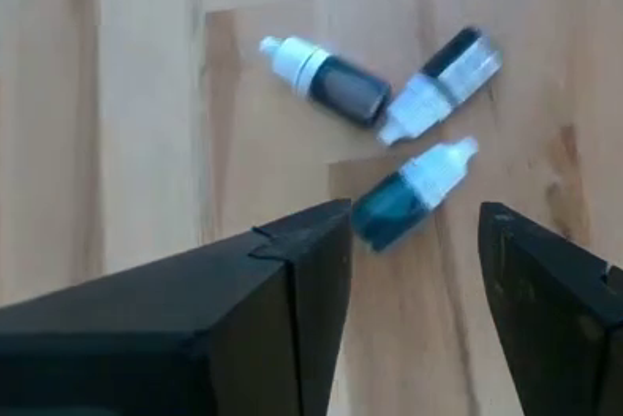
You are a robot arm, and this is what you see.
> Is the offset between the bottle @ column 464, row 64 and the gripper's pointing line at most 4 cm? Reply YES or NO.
YES
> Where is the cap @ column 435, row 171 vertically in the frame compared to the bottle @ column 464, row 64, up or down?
Down
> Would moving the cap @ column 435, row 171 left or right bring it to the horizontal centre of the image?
Left
